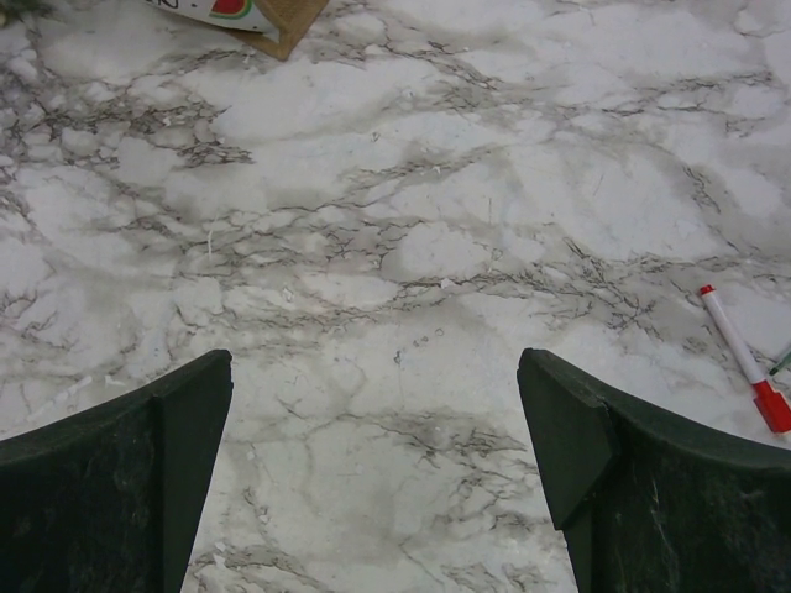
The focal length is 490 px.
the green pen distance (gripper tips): 0.31 meters
